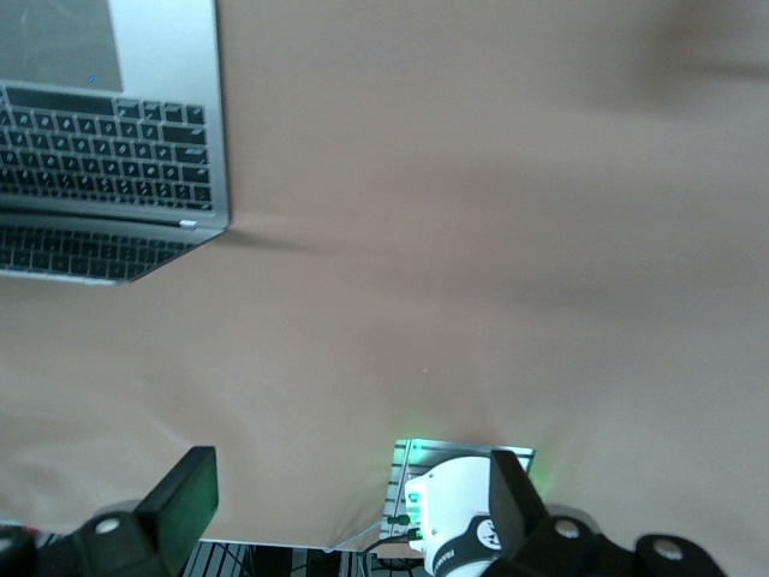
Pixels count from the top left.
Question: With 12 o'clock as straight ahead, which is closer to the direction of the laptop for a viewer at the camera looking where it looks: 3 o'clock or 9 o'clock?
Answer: 9 o'clock

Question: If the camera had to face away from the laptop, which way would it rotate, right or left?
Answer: Right

